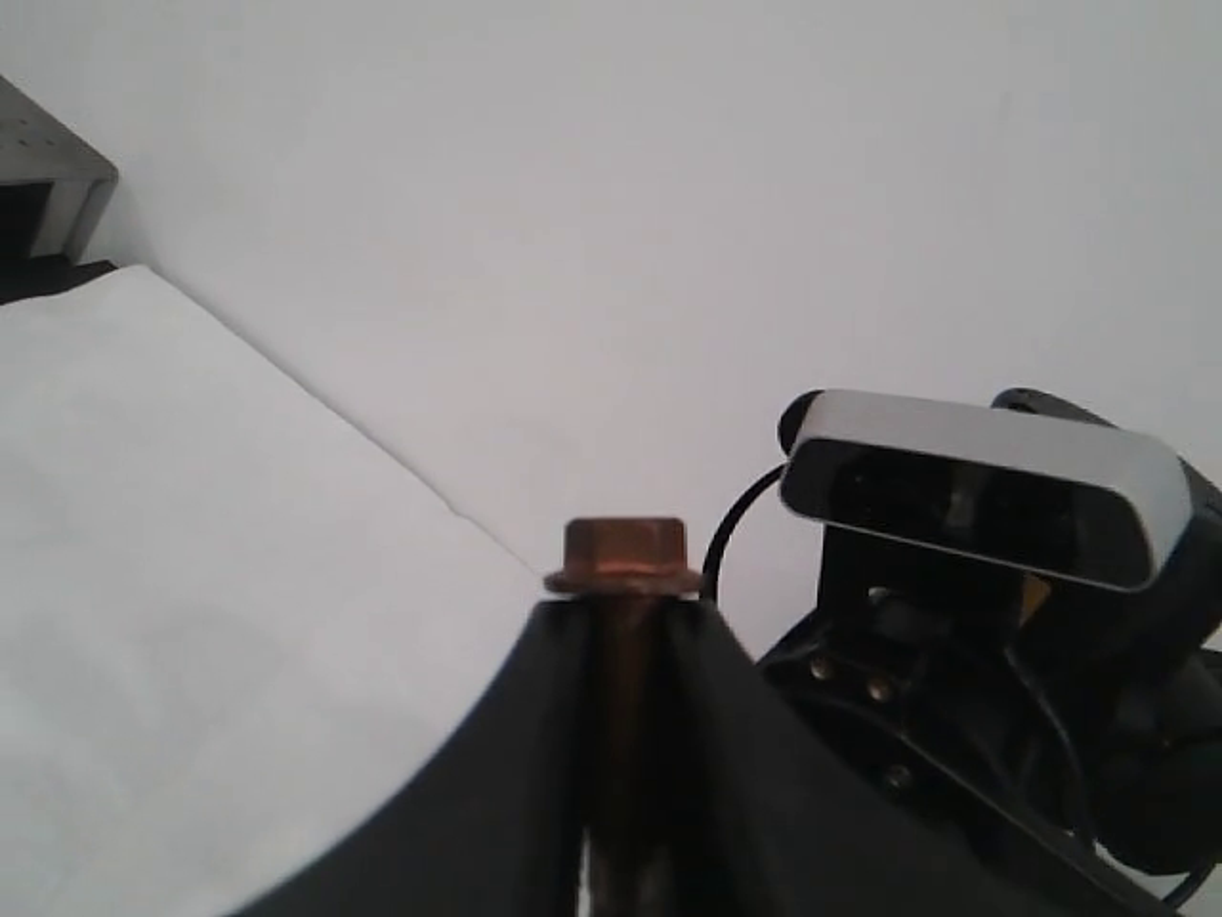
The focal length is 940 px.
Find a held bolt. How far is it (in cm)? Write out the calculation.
Location: (617, 553)
Edge pixels: (564, 556), (686, 556)
Span in pixels = 686 − 564 = 122 px
Physical span ≈ 1.5 cm
Depth = focal length × physical span / span in pixels = 940 × 1.5 / 122 = 11.6 cm
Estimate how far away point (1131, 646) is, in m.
0.178
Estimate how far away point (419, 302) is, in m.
0.678
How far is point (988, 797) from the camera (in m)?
0.166
